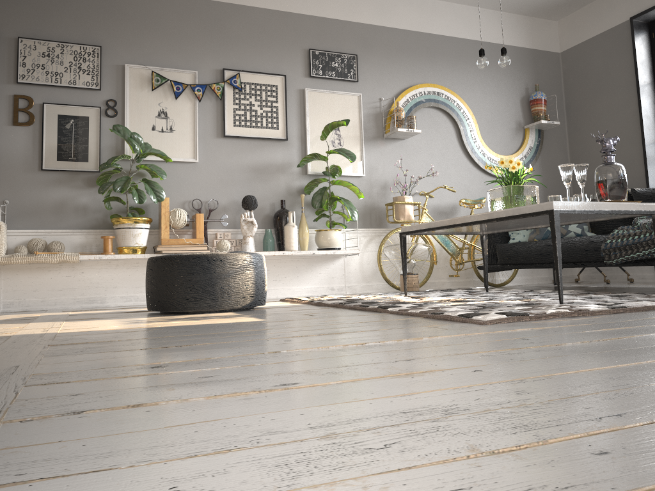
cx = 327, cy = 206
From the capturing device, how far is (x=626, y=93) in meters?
5.71

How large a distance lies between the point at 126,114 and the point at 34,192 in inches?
36.0

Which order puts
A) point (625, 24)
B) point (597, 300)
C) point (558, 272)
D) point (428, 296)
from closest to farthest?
point (558, 272)
point (597, 300)
point (428, 296)
point (625, 24)

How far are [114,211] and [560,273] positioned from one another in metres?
3.33

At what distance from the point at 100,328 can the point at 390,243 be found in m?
3.31

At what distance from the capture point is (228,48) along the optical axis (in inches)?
197

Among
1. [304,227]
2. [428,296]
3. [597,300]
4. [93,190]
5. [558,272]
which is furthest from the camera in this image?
[304,227]

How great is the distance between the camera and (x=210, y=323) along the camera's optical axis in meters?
2.55

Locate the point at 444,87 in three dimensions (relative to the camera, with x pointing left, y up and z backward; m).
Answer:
(-1.19, 1.22, -5.79)

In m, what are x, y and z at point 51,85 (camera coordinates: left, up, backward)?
(2.14, 0.94, -4.38)

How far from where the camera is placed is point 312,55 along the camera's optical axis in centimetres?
528

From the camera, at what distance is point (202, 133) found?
190 inches

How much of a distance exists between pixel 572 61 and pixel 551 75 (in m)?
0.26

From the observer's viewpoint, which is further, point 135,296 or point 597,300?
point 135,296

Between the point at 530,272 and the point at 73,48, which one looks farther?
the point at 530,272

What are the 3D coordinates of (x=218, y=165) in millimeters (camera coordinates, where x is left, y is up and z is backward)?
(932, 356, -4836)

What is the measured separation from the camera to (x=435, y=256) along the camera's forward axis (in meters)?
5.34

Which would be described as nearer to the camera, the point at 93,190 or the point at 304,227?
the point at 93,190

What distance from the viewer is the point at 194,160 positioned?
4.73 metres

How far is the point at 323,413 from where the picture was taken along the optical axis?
0.86 metres

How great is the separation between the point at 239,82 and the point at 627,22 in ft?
12.9

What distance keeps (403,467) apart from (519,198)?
2.95 meters

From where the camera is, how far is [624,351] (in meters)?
1.34
